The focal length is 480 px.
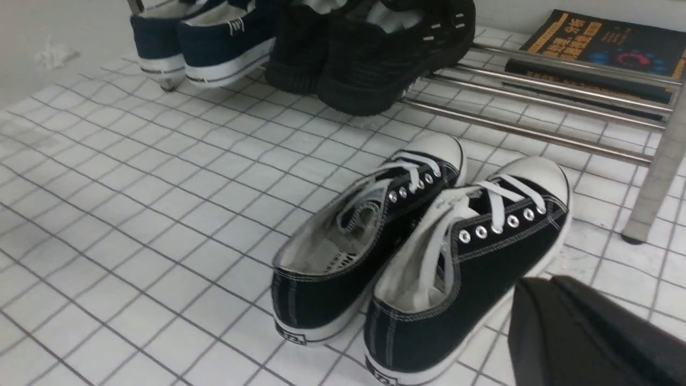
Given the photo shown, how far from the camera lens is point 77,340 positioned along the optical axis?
0.408 metres

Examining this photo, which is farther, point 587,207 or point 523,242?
point 587,207

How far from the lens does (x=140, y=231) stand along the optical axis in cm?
49.8

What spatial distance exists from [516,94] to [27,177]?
59.6 cm

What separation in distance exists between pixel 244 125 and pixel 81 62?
0.381 meters

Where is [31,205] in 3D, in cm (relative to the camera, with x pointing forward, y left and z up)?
(54.4, 34.7, -0.9)

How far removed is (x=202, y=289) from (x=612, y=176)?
42.3 centimetres

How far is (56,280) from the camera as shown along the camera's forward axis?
1.511 feet

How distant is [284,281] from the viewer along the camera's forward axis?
34.8 cm

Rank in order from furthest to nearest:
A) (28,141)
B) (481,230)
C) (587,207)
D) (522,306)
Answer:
(28,141), (587,207), (481,230), (522,306)

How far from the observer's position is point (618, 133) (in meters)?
0.555

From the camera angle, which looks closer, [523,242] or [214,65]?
[523,242]

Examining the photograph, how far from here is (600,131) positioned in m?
0.561

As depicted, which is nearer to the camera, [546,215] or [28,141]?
[546,215]

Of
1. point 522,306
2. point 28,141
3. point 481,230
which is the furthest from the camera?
point 28,141

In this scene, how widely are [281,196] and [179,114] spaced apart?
24.8 cm

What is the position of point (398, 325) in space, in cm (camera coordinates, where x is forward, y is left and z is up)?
(32.0, -3.6, -8.4)

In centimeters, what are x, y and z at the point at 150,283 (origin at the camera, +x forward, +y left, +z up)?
(44.6, 17.6, -7.9)

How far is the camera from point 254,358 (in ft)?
1.249

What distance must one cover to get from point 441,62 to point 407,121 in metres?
0.120

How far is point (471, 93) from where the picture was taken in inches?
25.45

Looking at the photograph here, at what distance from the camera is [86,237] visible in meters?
0.498

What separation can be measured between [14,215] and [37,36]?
1.287ft
